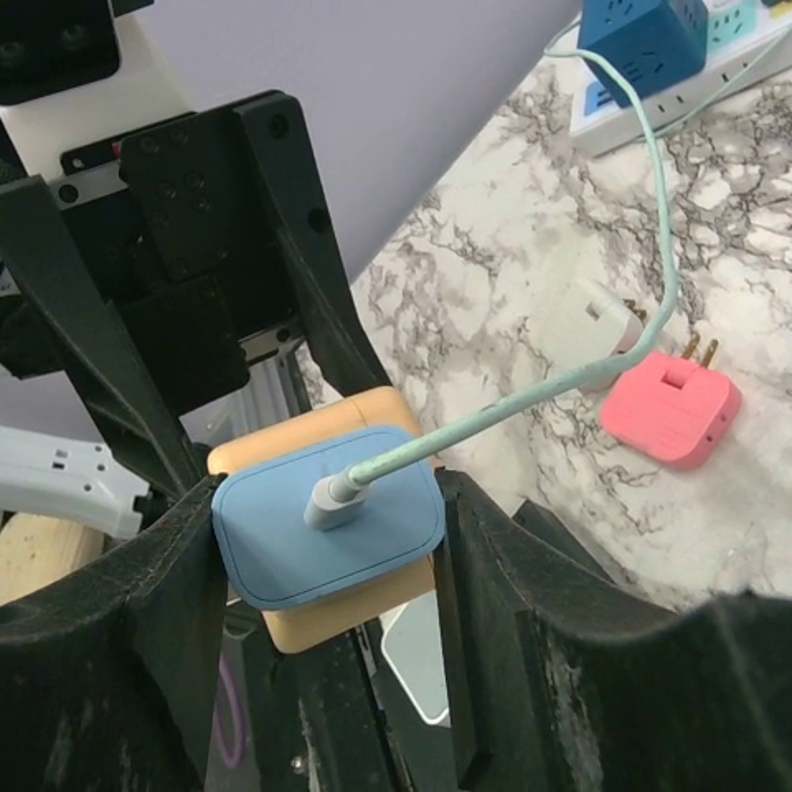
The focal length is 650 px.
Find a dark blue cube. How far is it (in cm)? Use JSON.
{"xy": [654, 40], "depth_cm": 40.1}
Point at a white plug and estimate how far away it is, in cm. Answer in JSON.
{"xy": [594, 325], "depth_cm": 40.2}
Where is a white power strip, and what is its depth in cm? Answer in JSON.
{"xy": [594, 114], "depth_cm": 47.4}
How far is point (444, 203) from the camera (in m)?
0.64
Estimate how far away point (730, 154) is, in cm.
41.0
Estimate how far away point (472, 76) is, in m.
0.67
